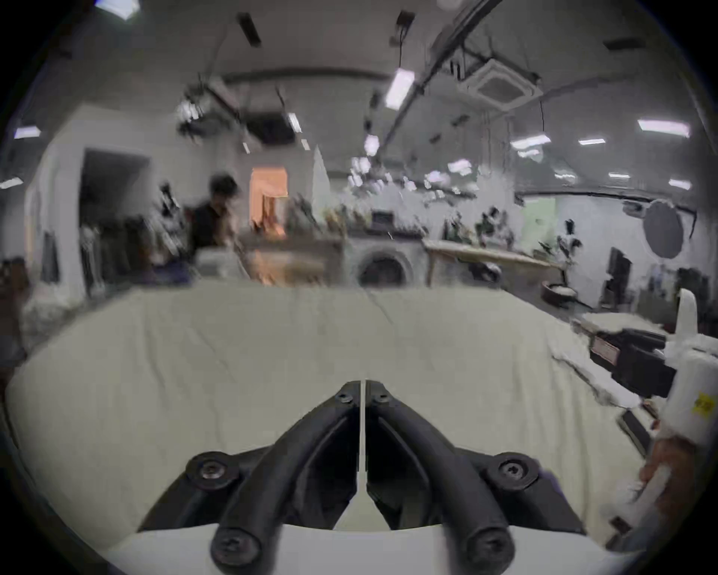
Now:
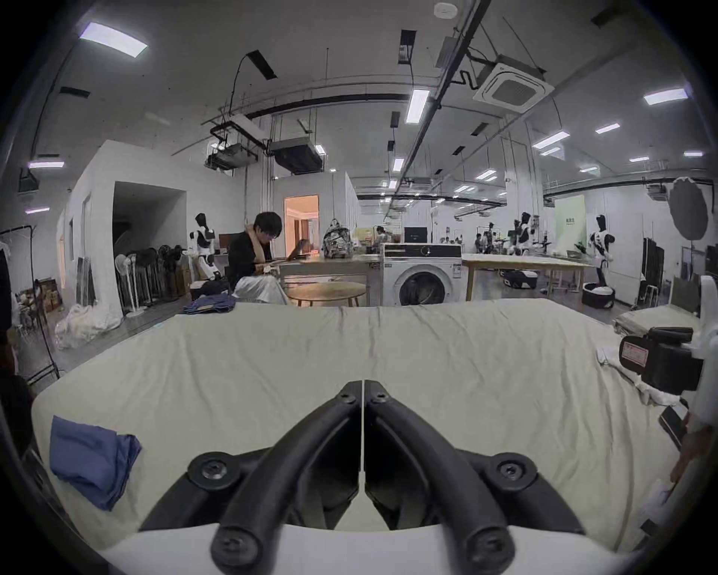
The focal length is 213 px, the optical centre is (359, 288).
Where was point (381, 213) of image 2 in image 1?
[350, 193]
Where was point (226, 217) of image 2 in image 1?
[192, 188]
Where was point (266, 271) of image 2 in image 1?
[228, 246]
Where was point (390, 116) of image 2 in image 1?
[371, 96]
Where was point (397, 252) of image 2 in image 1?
[361, 234]
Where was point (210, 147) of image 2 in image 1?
[183, 113]
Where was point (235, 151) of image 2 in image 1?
[208, 118]
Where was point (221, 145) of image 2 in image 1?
[195, 112]
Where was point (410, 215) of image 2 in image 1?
[378, 198]
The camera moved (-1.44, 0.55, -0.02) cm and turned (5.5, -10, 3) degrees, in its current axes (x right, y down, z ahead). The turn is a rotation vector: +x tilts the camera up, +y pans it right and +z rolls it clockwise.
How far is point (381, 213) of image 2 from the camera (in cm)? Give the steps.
In image 1: (350, 193)
Lens distortion: small
Corrected for the turn = (350, 193) rotated by (-5.5, 10, -3) degrees = (383, 216)
Shift in y = 216 - 213 = 3 px, too small to triangulate
Depth ≈ 803.3 cm
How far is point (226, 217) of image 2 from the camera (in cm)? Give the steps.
In image 1: (192, 188)
Lens distortion: too large to triangulate
Depth ≈ 492.9 cm
